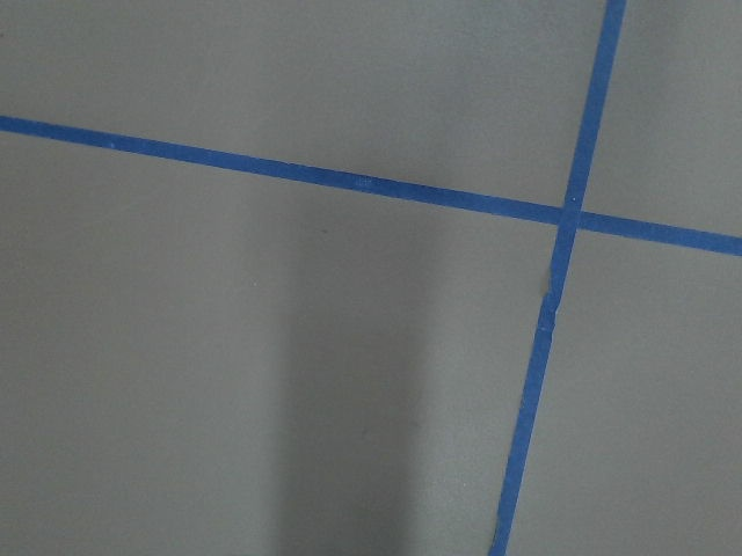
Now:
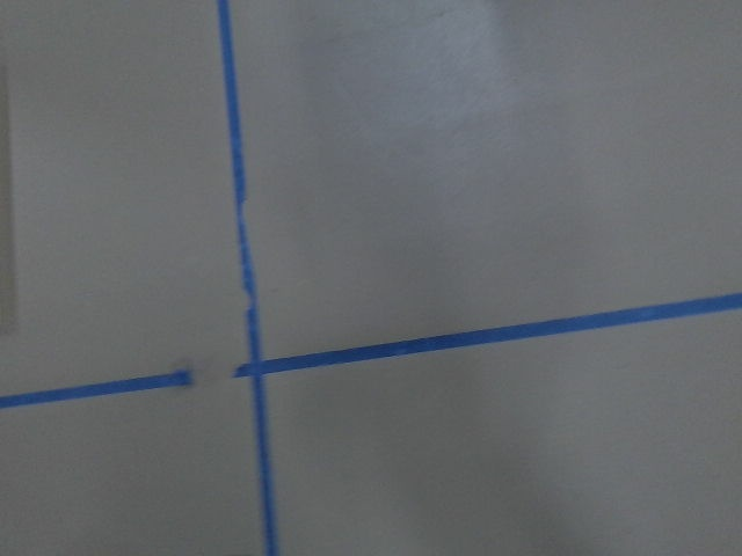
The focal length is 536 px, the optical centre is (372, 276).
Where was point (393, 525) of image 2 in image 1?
[56, 318]
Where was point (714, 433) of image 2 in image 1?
[383, 326]
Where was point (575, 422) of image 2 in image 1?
[256, 273]
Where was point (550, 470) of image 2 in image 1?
[217, 312]
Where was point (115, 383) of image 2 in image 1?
out of view
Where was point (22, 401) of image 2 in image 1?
out of view
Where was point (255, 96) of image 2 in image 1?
out of view
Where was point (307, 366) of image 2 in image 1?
[14, 132]
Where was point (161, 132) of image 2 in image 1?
out of view
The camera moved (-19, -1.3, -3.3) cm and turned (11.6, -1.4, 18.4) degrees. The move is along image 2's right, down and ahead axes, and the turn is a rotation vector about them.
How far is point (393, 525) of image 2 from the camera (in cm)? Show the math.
Match in image 1: (56, 318)
Lens distortion: small
With the camera's turn undone = (56, 318) rotated by (-11.6, 1.4, -18.4) degrees = (104, 529)
Shift in x = 104 - 393 = -289 px
Pixels from centre = 104 - 372 = -268 px
Depth = (focal length * move right - pixels from centre * move ahead) / shift = (536 * (-19) - (-268) * (-3.3)) / (-289) = (-10184 - 884.4) / (-289) = -11068.4 / (-289) = 38.3 cm
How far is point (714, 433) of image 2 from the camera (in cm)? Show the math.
Match in image 1: (383, 326)
Lens distortion: small
With the camera's turn undone = (383, 326) rotated by (-11.6, 1.4, -18.4) degrees = (430, 429)
Shift in x = 430 - 714 = -284 px
Pixels from centre = 430 - 372 = 58 px
Depth = (focal length * move right - pixels from centre * move ahead) / shift = (536 * (-19) - 58 * (-3.3)) / (-284) = (-10184 - (-191.4)) / (-284) = -9992.6 / (-284) = 35.2 cm
